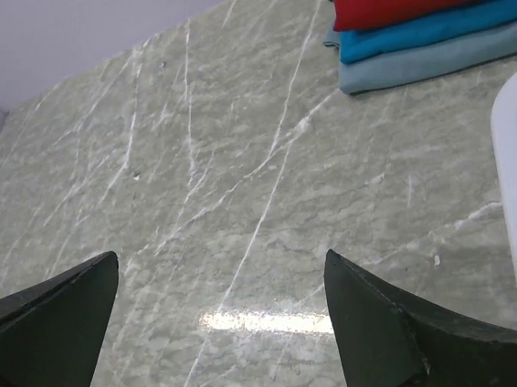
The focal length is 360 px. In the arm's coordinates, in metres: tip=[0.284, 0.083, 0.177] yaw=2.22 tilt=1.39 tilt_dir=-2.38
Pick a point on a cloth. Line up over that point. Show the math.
Cloth: at (410, 66)
Where the gripper would land: (342, 328)
Offset right in the picture ≈ 0.095 m
Offset up in the picture ≈ 0.208 m
Picture right, in the arm's axes = (cos(yaw), sin(yaw)) = (cos(2.22), sin(2.22)) = (-0.605, 0.797)
Picture up, in the arm's axes = (-sin(yaw), cos(yaw)) = (-0.797, -0.605)
Move = offset right × picture right + offset up × picture up = 0.095 × (-0.605, 0.797) + 0.208 × (-0.797, -0.605) = (-0.223, -0.050) m
New position = tip + move = (0.284, 0.083) + (-0.223, -0.050) = (0.061, 0.033) m
Length of the move = √((-0.223)² + (-0.050)²) = 0.229 m
Lined up before moving (within 0.02 m)? 0.229 ≥ 0.02, so no
